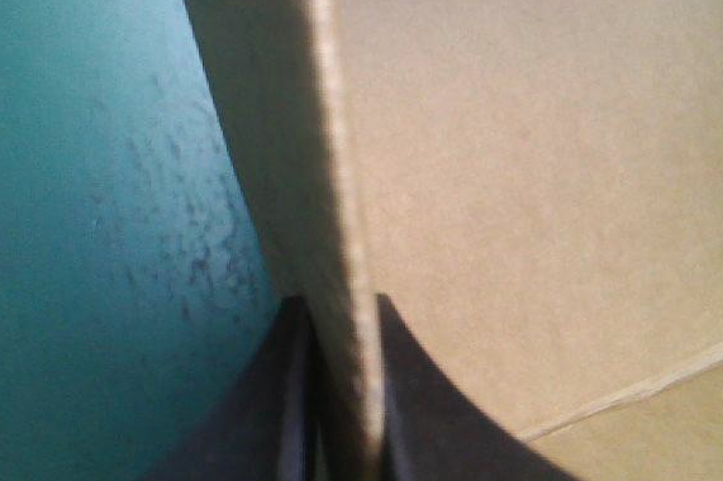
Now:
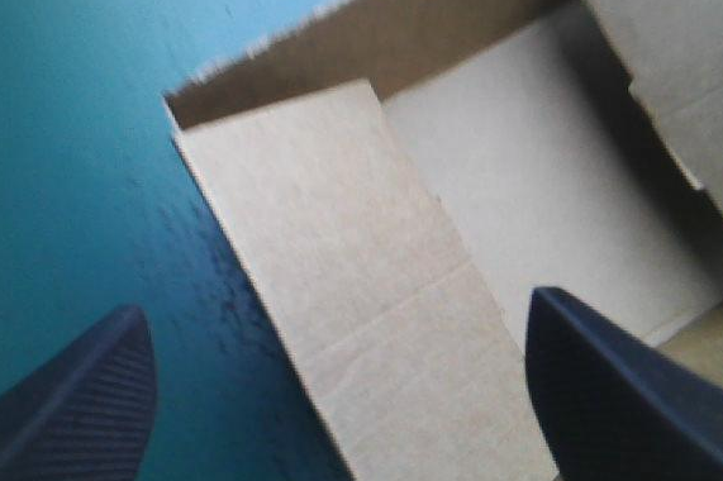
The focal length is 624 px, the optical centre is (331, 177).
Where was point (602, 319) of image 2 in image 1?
on the gripper
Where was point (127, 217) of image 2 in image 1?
[85, 141]
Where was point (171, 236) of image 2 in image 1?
[138, 172]
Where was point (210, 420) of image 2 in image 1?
[161, 399]
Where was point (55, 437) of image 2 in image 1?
on the gripper
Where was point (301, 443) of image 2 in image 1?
hidden
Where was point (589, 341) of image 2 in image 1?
on the gripper
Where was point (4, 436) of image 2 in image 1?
on the gripper
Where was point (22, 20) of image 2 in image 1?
out of view
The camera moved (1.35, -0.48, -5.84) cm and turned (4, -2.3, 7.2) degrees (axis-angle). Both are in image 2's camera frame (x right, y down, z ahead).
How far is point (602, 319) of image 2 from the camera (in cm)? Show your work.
Match in image 1: it moves with the camera, so can't triangulate
Depth by eye ≈ 10.2 cm
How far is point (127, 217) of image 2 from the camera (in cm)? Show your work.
Match in image 1: (85, 141)
Lens distortion: small
Without the rotation = (85, 141) rotated by (-4, 2.3, -7.2) degrees = (114, 214)
Parallax in x = 114 − 127 = -13 px
Pixels from centre = 114 − 331 = -217 px
Depth = (focal length × move right − pixels from centre × move ahead) / parallax = (624 × 1.35 − (-217) × (-5.84)) / (-13) = (842.4 − 1267.28) / (-13) = -424.88 / (-13) = 32.7 cm
